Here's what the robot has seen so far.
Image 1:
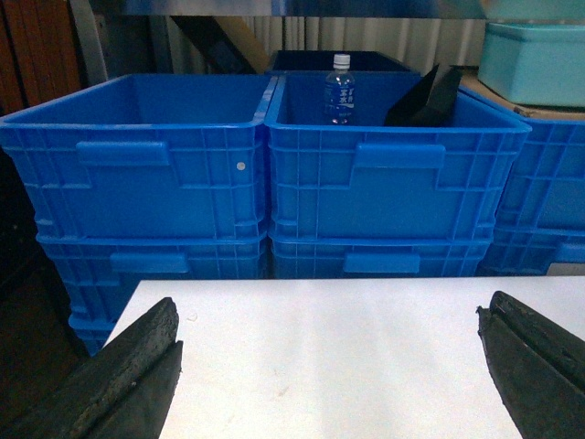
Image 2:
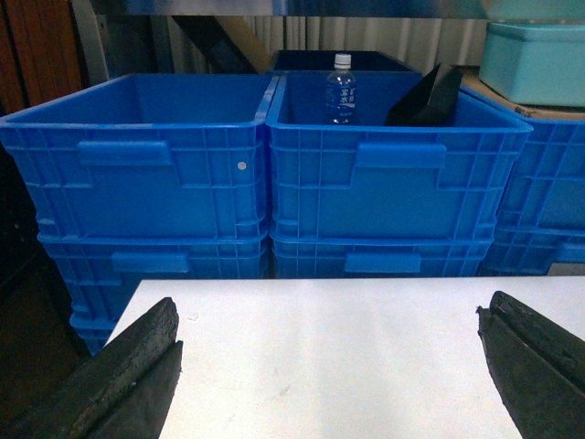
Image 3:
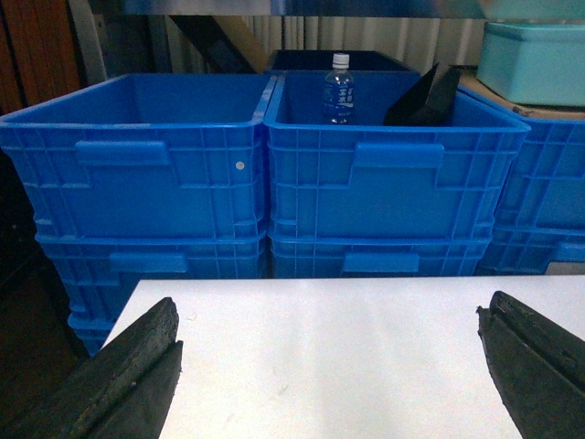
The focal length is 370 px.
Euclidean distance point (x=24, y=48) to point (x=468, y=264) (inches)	33.7
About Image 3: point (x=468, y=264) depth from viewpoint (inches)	20.6
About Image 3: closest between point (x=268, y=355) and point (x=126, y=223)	point (x=268, y=355)
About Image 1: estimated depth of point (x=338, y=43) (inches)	69.8
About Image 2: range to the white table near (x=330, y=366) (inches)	15.2
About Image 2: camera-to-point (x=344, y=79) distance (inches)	27.3
